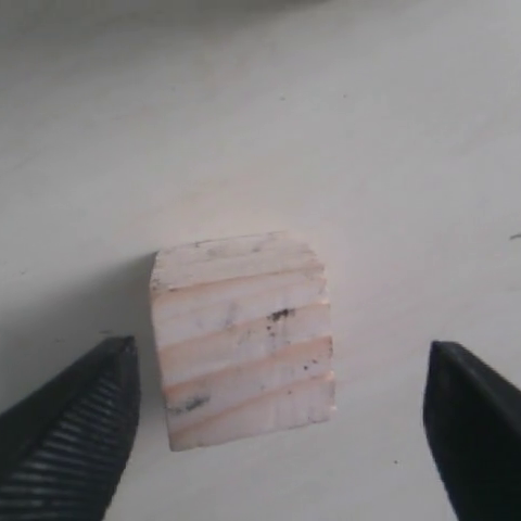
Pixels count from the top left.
To grasp the medium pale wood cube, what opening width is needed? In centimetres, please. Roughly is fine. Tell me briefly.
Probably around 5 centimeters.

